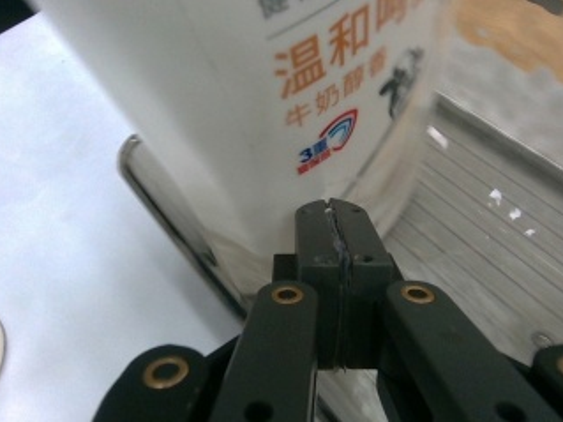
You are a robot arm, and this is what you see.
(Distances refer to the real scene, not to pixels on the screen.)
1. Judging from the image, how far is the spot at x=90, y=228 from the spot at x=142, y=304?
5.5 centimeters.
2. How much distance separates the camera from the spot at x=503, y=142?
18.6 centimeters.
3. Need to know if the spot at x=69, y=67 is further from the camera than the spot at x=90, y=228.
Yes.
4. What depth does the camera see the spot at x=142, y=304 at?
17.8 centimeters.
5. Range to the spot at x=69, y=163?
22.7 centimeters.
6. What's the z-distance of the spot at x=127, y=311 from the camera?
17.8 centimeters.
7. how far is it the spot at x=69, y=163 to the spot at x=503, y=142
23.7 centimeters.
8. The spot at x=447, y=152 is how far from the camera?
18.8 centimeters.
